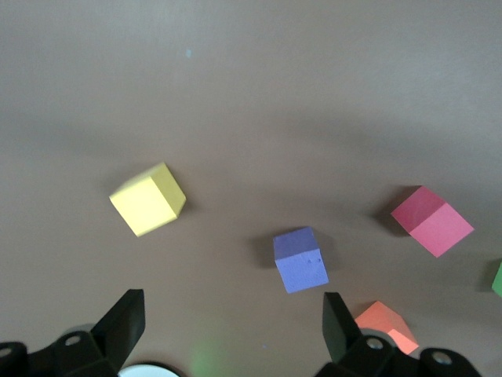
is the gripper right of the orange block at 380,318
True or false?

False

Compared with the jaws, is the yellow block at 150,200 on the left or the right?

left

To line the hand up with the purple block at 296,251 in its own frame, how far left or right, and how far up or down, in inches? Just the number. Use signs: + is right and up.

(2.7, -1.6)

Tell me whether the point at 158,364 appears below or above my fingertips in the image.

Below

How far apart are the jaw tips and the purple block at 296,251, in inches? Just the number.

10.1

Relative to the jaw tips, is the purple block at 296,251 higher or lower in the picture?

Higher

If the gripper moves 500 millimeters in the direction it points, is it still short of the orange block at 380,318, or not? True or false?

False

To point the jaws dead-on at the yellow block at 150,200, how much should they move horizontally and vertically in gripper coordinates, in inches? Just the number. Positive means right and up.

(-4.6, 1.3)

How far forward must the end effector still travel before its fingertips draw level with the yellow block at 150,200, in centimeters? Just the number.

21.6

